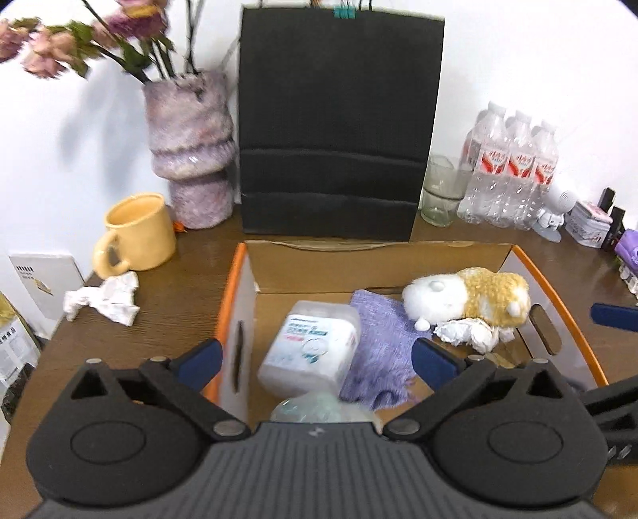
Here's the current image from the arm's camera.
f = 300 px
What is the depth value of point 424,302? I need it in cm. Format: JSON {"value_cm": 27.4}
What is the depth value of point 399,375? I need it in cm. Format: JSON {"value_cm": 25.0}
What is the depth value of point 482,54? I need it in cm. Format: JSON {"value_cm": 34.4}
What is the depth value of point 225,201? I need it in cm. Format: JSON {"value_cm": 45.0}
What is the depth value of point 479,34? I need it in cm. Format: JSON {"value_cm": 32.1}
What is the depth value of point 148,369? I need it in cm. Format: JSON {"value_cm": 8.2}
